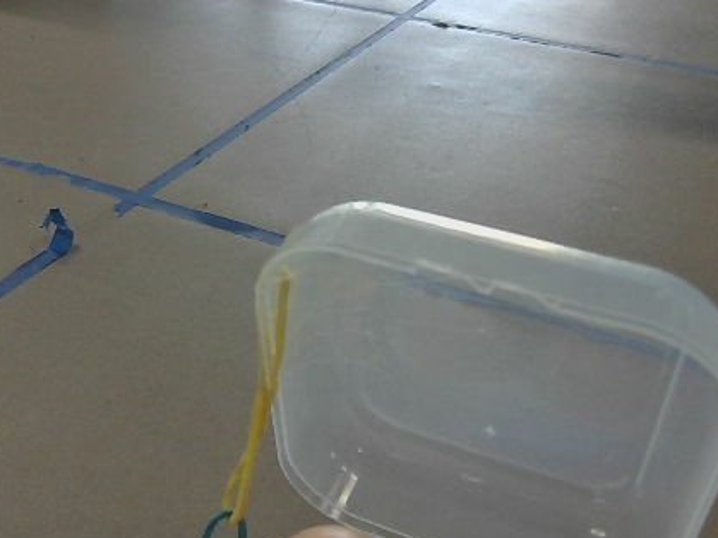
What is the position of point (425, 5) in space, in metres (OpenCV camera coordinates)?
(0.067, -0.264, 0.788)

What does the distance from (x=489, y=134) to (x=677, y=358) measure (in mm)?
369

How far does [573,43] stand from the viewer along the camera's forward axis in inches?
27.99

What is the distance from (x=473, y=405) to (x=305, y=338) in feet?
0.158

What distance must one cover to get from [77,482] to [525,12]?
2.154 ft

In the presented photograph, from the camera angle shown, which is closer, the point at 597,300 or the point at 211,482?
the point at 597,300

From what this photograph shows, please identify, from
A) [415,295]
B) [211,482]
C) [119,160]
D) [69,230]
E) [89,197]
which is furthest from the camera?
[119,160]

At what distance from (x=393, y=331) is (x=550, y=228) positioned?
0.876 feet

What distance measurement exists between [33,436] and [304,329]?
161mm

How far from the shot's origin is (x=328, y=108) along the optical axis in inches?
22.32

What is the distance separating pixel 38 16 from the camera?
71.1 centimetres

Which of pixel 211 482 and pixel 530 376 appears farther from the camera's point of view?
pixel 211 482

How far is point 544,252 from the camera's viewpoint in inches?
6.48

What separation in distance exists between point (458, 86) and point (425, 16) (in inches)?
7.13

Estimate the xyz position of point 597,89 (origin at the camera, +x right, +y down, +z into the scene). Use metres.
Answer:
(0.188, -0.141, 0.621)

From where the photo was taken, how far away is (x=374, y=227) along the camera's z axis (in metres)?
0.175

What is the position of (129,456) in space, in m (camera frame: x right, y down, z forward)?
(-0.084, 0.068, 0.295)

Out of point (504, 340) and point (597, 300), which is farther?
point (504, 340)

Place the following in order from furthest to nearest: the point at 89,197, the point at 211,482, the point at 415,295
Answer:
1. the point at 89,197
2. the point at 211,482
3. the point at 415,295

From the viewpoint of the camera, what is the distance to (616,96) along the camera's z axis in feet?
1.998

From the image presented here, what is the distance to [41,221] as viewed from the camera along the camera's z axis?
427mm

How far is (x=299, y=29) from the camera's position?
0.710 metres

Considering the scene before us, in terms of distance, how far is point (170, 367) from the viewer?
1.101 feet
